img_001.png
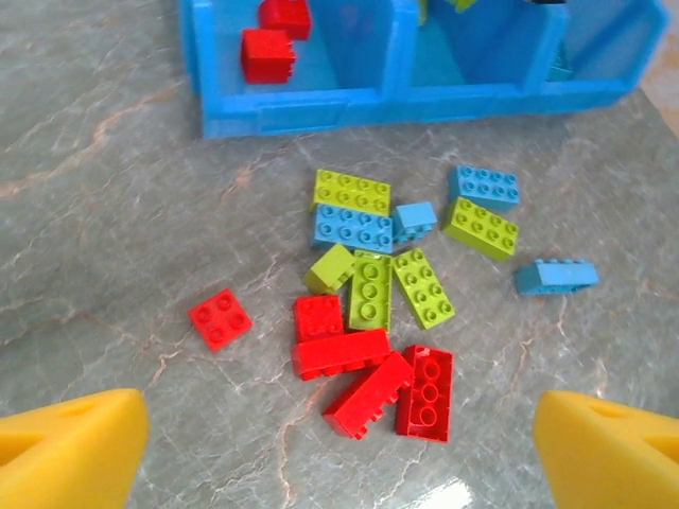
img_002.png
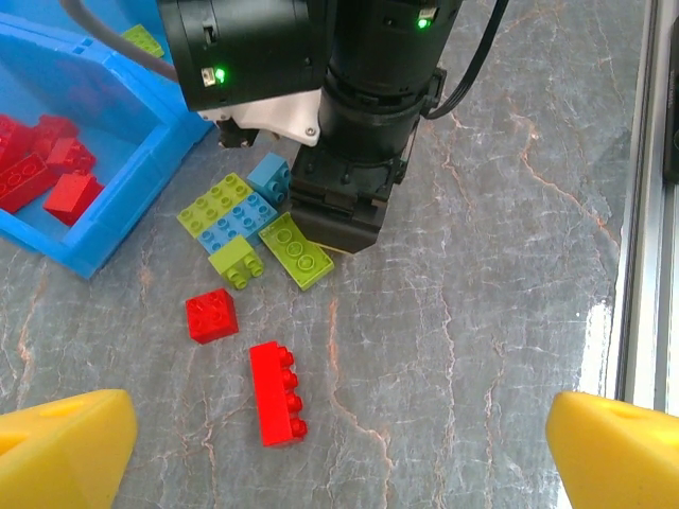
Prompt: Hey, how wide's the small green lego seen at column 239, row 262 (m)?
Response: About 0.030 m across.

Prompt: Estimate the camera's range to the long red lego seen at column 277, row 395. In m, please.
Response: 0.265 m.

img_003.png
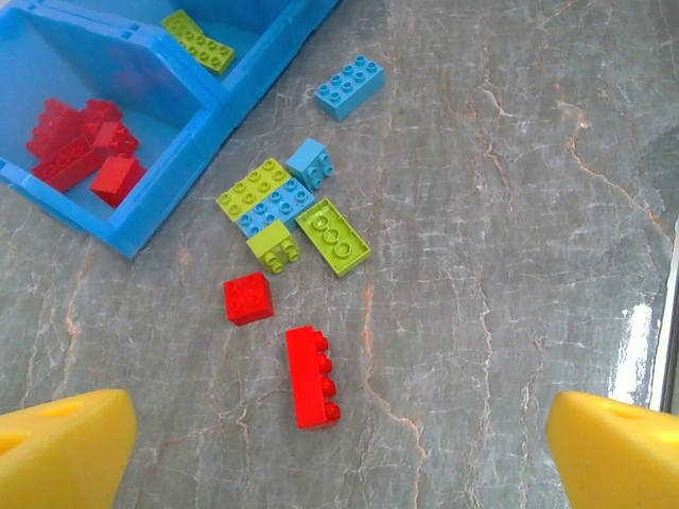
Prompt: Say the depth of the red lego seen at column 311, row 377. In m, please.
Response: Depth: 0.270 m.

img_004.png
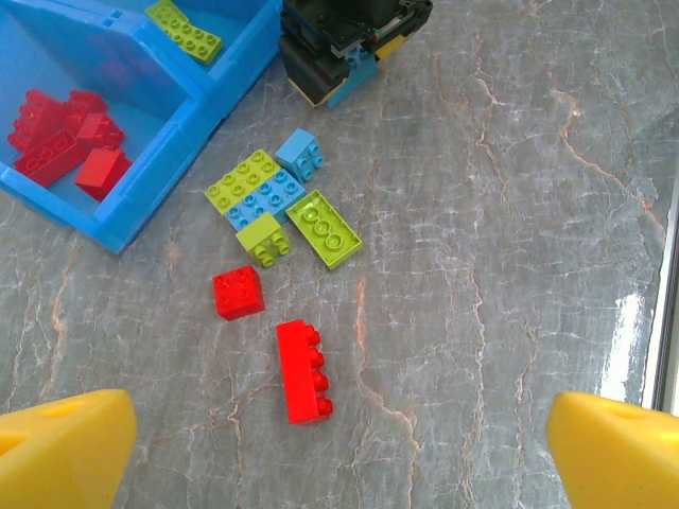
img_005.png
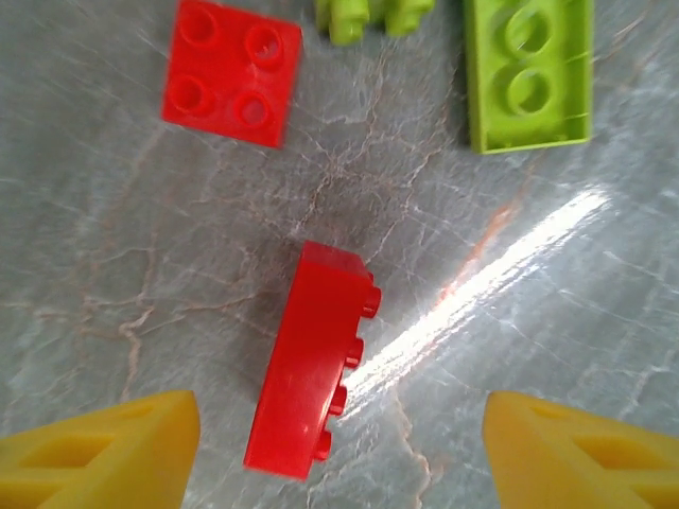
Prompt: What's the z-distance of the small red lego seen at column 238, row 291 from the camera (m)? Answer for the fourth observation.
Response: Looks like 0.307 m.

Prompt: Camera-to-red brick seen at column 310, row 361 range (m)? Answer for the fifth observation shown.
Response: 0.113 m or so.

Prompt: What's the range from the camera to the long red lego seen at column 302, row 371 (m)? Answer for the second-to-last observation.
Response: Its depth is about 0.265 m.

